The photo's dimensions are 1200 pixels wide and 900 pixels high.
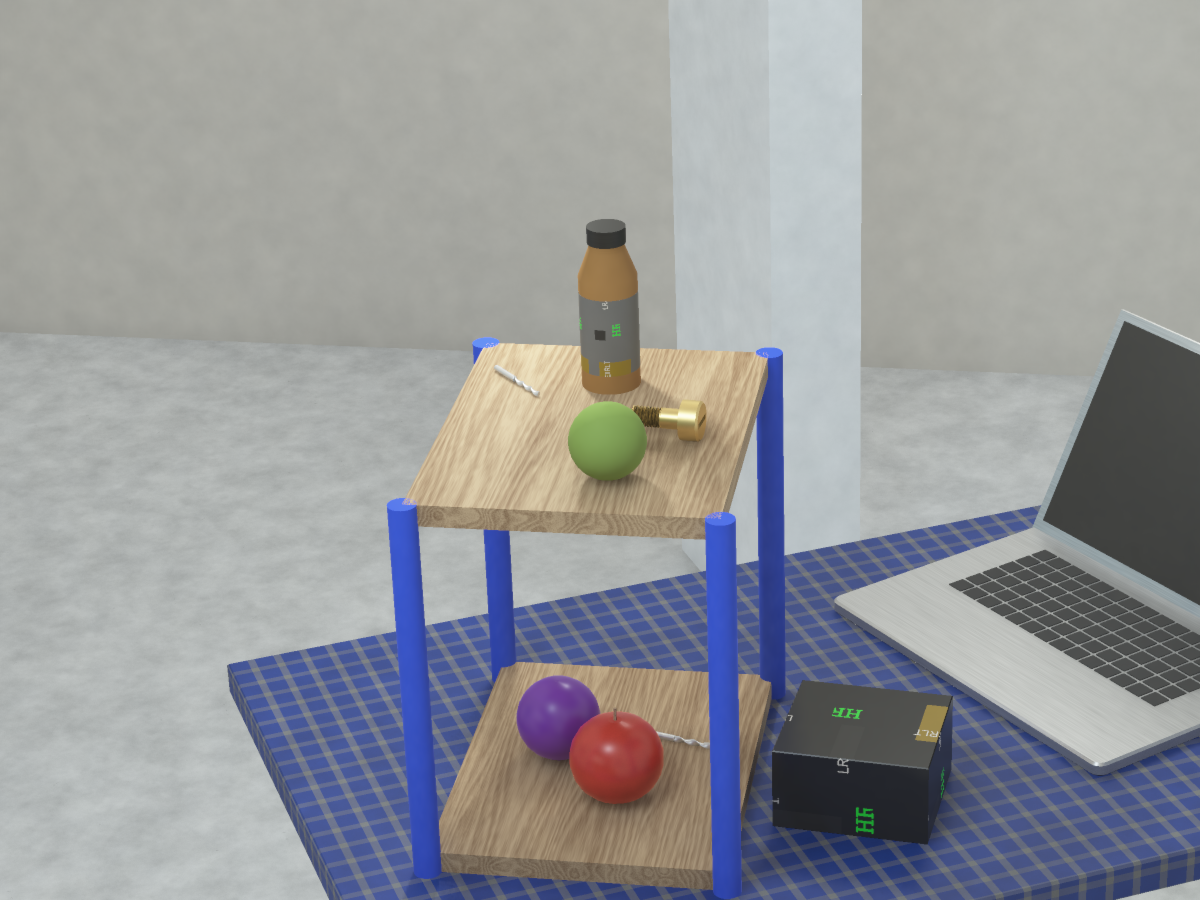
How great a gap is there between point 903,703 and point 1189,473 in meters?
0.419

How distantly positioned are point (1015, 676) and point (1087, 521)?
25.0cm

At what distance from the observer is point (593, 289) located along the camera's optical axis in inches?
85.72

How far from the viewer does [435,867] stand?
2.171 m

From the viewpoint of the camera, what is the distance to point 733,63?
12.452ft

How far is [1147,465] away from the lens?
8.360 ft

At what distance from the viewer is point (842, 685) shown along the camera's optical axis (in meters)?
2.278

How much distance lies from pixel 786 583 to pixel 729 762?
51.4 cm

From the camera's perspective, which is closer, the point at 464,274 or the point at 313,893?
the point at 313,893

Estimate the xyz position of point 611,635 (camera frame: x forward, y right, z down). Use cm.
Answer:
(250.6, 1.0, 16.1)

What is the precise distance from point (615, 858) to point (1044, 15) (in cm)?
277.5

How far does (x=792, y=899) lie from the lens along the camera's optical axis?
2131mm

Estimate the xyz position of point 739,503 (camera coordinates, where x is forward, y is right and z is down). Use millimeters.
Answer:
(4074, 197, 76)

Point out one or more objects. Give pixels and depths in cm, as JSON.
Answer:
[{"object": "box", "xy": [862, 761], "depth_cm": 217.4}, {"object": "bolt", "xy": [677, 419], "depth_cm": 211.4}]

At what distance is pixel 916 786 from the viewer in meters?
2.171

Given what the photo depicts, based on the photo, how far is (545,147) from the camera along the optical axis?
4.898 metres

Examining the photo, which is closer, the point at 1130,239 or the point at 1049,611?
the point at 1049,611

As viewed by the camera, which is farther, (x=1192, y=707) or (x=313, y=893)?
(x=313, y=893)
